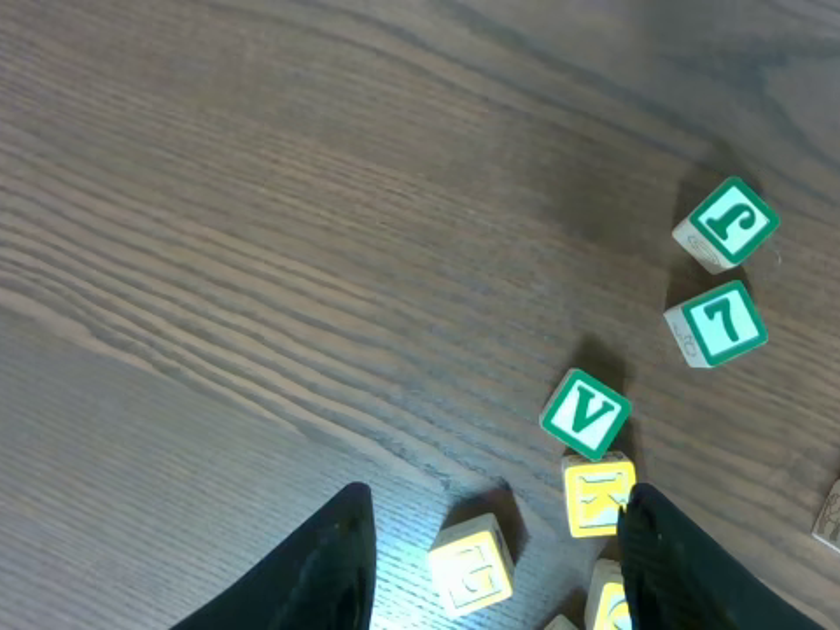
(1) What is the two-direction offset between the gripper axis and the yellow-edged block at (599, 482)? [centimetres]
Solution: right 4.7; down 10.0
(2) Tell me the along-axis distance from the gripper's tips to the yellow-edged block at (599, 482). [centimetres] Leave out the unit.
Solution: 11.8
